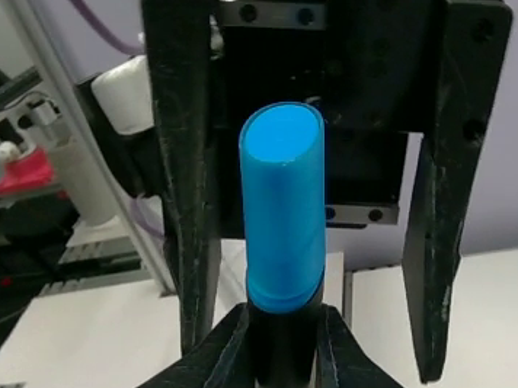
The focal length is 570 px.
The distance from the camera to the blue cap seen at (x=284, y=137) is 0.10m.
